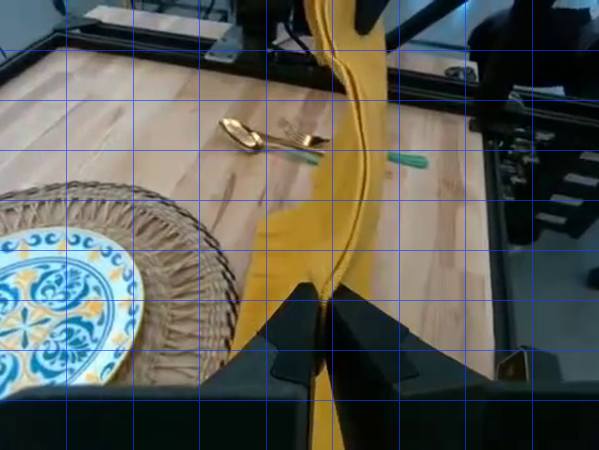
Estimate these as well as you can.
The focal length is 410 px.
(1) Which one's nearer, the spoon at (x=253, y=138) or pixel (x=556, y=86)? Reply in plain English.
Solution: Going with the spoon at (x=253, y=138).
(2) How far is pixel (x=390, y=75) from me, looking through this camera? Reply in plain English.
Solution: Looks like 661 millimetres.
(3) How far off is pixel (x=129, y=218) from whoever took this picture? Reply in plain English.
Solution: That's 444 millimetres.
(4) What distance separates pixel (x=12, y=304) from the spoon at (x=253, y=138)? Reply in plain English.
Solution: About 331 millimetres apart.
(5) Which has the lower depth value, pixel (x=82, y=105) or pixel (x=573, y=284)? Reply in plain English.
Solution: It looks like pixel (x=82, y=105) is nearer.
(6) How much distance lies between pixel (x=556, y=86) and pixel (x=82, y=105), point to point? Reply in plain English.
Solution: ~737 millimetres
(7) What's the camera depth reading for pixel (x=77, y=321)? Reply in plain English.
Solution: About 345 millimetres from the camera.
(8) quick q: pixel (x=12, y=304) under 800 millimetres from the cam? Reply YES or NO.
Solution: YES.
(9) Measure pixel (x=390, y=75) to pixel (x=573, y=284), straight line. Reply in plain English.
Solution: They're about 880 millimetres apart.
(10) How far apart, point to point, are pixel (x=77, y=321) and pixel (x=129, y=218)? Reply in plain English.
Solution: They're about 136 millimetres apart.
